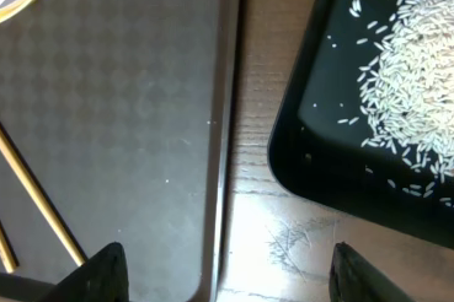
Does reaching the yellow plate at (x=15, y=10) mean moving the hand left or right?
left
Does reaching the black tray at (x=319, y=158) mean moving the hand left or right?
right
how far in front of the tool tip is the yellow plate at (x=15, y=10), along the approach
about 18.4 cm
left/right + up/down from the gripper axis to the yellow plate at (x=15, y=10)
13.1 cm to the left; 3.8 cm up
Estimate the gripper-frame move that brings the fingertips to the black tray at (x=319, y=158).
5.9 cm to the right; 4.9 cm down; 15.1 cm forward
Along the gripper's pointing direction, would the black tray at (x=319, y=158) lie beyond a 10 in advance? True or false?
false
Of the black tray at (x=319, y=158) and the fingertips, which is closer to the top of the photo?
the black tray at (x=319, y=158)
